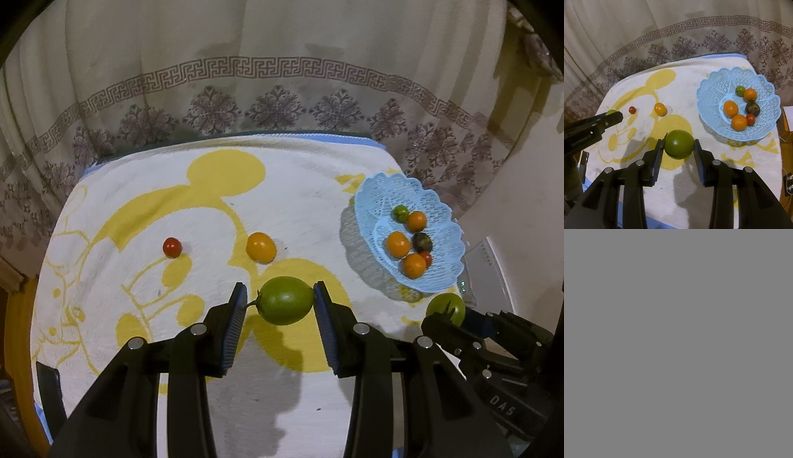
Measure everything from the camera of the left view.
For a 2 cm opening, is the orange-yellow tomato located at (261,246) narrow enough?
no
How distant is the orange-yellow tomato located at (261,246) from the small red tomato located at (171,246)?
about 12.8 cm
In this picture, how far from the camera is the small red tomato located at (171,246)?
about 27.9 cm
